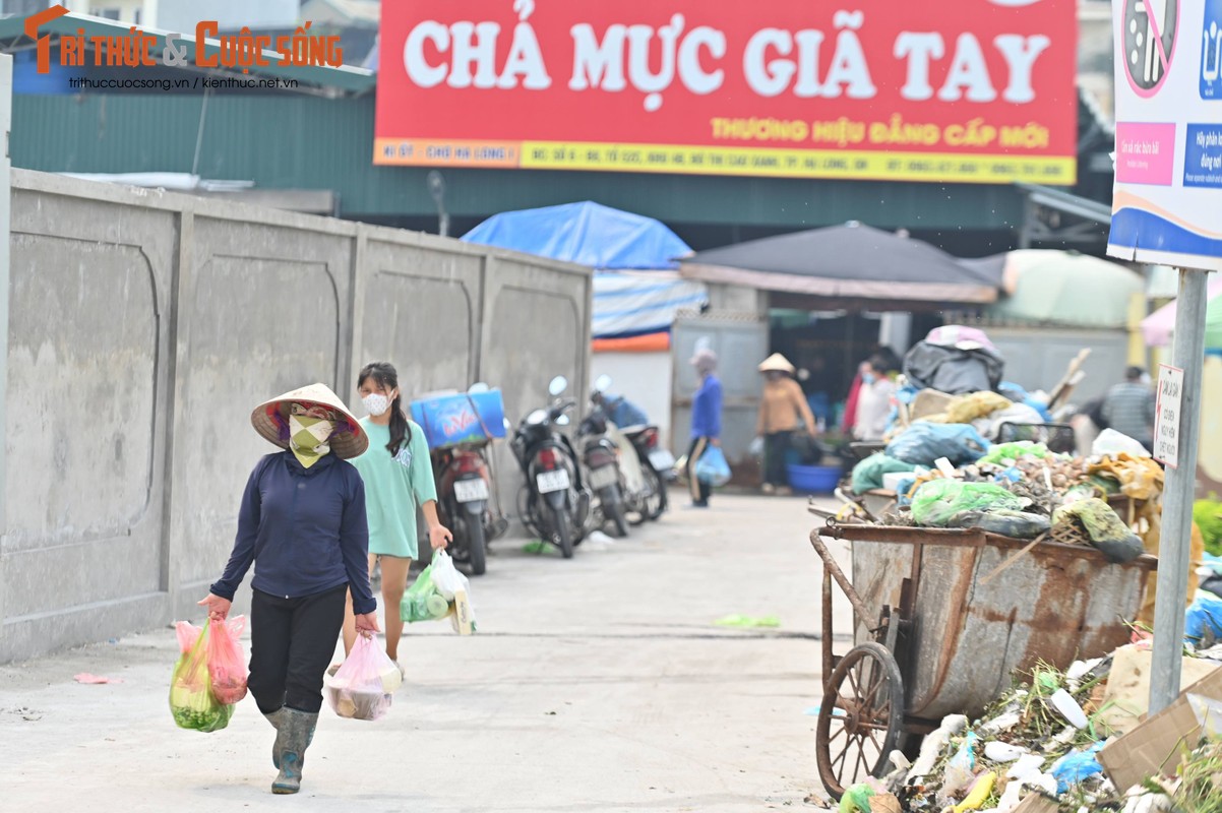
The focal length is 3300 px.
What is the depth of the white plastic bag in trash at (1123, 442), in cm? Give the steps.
Endpoints: (1090, 452), (1150, 452)
True span ≈ 32.1 cm
Span in pixels = 1150 - 1090 = 60 px
Distance = focal length · true span / span in pixels = 3300 · 32.1 / 60 = 1765.5 cm
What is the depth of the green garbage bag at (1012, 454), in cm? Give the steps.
Endpoints: (975, 462), (1048, 449)
True span ≈ 38.2 cm
Span in pixels = √((1048 - 975)² + (462 - 449)²) = 74 px
Distance = focal length · true span / span in pixels = 3300 · 38.2 / 74 = 1703.5 cm
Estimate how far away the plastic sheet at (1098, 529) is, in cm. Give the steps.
Endpoints: (1062, 504), (1143, 552)
True span ≈ 37.6 cm
Span in pixels = √((1143 - 1062)² + (552 - 504)²) = 94 px
Distance = focal length · true span / span in pixels = 3300 · 37.6 / 94 = 1320.0 cm
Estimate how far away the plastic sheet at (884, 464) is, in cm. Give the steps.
Endpoints: (854, 493), (908, 463)
True span ≈ 34.3 cm
Span in pixels = √((908 - 854)² + (493 - 463)²) = 62 px
Distance = focal length · true span / span in pixels = 3300 · 34.3 / 62 = 1825.6 cm
